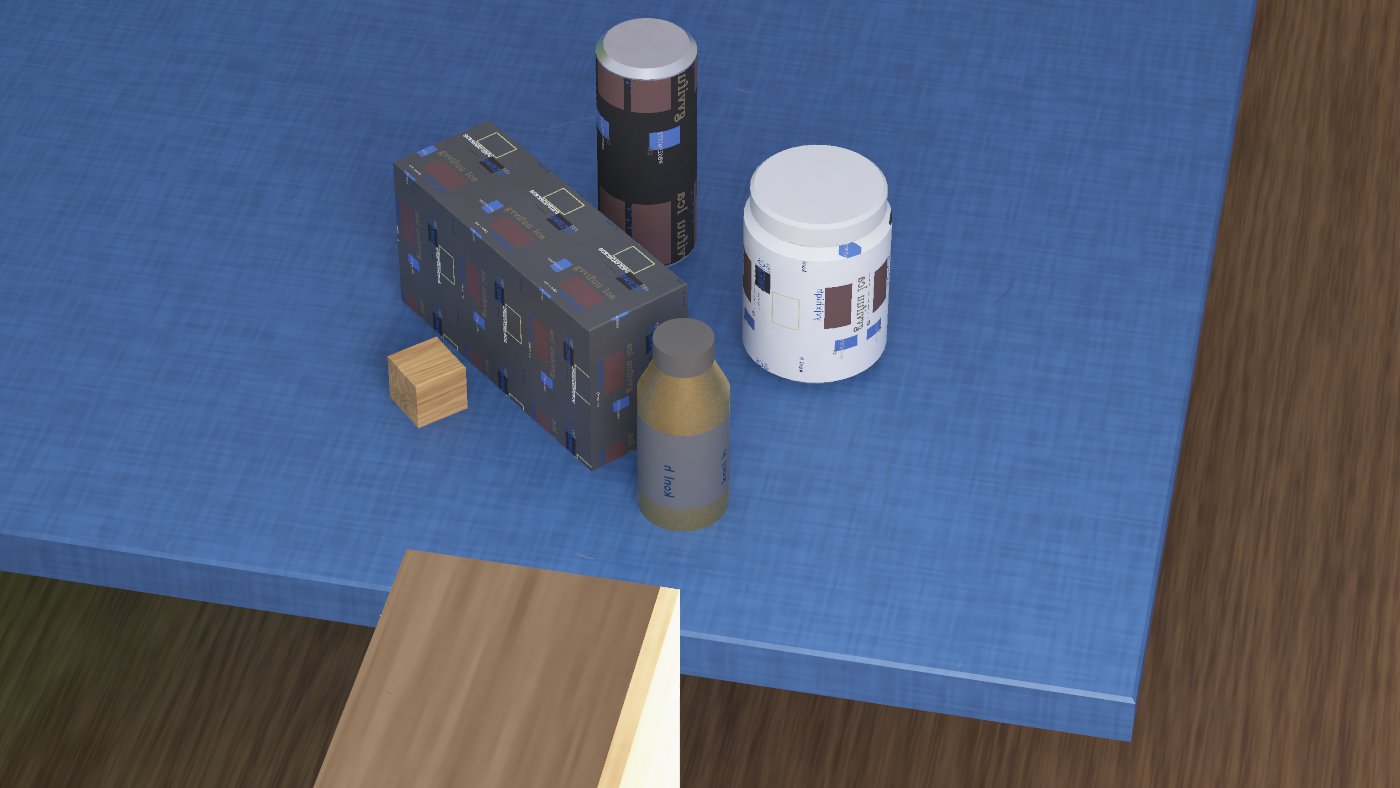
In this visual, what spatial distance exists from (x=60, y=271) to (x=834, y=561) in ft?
1.537

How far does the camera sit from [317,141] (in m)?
2.134

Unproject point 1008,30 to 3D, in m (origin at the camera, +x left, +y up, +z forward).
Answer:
(-0.180, 0.212, 2.218)

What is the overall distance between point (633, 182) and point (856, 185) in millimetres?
136

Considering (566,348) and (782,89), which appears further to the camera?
(782,89)

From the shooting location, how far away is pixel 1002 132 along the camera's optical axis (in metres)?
2.143

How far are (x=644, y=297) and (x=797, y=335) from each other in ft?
0.342

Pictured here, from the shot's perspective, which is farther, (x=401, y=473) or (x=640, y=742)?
(x=401, y=473)

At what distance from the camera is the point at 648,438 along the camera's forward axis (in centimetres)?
186.2

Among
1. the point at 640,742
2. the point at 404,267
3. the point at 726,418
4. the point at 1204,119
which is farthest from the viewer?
the point at 1204,119

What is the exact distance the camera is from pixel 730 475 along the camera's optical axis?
192.4cm

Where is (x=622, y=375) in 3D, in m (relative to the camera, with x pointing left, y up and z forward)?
(0.039, 0.009, 1.899)

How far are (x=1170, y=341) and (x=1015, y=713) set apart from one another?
0.894ft

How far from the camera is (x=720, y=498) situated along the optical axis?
1.891 m

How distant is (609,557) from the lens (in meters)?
1.878

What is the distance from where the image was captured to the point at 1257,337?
3043 mm

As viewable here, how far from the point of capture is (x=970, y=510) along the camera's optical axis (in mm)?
1905
